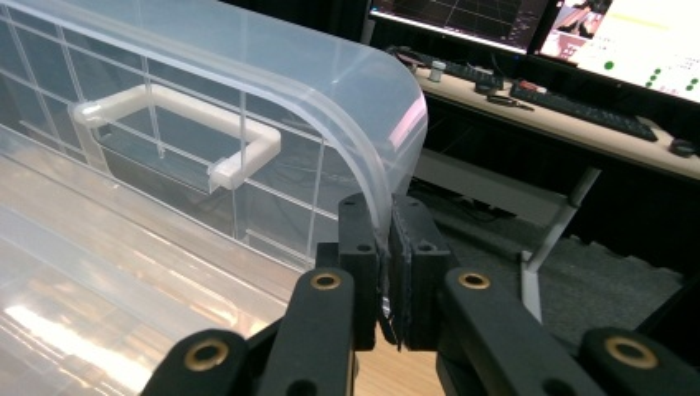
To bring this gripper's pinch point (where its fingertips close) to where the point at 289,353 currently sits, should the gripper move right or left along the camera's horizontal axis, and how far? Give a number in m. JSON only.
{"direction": "left", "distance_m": 0.018}

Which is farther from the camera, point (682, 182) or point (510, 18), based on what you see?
point (510, 18)

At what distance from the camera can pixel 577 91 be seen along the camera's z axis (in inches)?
53.49

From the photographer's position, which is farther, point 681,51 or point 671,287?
point 671,287

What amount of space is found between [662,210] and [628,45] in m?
0.985

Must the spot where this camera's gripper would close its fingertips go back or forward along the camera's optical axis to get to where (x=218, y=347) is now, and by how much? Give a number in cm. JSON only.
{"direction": "back", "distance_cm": 5.6}

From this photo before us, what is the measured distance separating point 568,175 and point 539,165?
0.150 metres

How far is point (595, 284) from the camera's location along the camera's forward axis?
165.3 centimetres

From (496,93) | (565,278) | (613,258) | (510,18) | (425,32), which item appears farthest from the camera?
(613,258)

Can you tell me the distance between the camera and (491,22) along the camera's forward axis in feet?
4.264

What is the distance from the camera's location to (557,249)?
71.98 inches

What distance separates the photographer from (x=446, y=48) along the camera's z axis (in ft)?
4.718

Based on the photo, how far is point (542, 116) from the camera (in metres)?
1.036

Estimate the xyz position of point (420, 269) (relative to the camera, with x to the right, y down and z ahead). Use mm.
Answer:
(15, 16, 78)

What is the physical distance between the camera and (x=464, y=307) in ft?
0.209

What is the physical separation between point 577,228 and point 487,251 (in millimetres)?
602

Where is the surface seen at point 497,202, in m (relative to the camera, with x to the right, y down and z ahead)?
(0.654, 0.017, 1.579)

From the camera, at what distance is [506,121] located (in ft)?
3.026

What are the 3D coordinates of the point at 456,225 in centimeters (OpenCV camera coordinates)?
(55.4, 14.0, 185.3)

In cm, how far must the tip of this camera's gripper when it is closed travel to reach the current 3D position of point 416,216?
2.1

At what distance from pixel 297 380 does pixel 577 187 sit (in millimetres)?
1608

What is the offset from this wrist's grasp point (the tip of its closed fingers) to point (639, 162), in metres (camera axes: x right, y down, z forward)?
(0.691, -0.093, 0.745)

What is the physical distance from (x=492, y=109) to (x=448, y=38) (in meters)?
0.553

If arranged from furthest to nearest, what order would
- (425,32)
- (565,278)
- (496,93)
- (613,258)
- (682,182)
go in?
(613,258), (565,278), (425,32), (496,93), (682,182)

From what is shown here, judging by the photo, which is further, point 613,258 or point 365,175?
point 613,258

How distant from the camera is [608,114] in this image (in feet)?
3.925

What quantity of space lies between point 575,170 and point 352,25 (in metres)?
1.156
